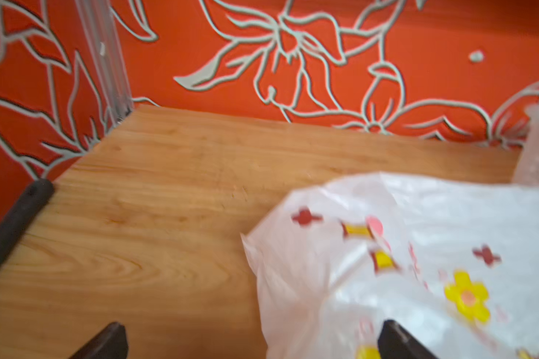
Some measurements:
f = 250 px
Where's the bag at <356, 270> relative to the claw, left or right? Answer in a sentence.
Aligning the TCP with the bag at <356, 270> requires a shift to the right.
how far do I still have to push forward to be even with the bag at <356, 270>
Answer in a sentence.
The approach depth from the fingertips to the bag at <356, 270> is about 3.1 centimetres.
